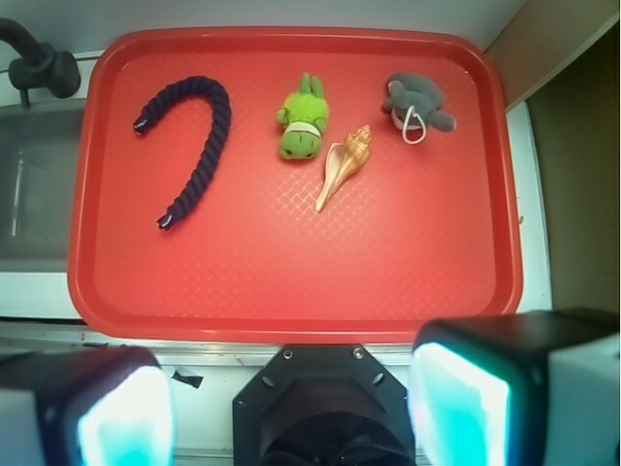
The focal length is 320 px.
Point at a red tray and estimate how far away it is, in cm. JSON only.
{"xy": [291, 277], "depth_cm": 30.3}
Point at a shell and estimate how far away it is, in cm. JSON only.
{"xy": [345, 168], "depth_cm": 30.2}
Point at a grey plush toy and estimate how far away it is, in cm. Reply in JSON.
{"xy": [417, 106], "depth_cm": 29.0}
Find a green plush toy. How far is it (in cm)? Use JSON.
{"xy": [302, 128], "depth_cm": 29.6}
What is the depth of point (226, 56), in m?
0.329
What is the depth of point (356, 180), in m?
0.316
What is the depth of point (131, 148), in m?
0.315
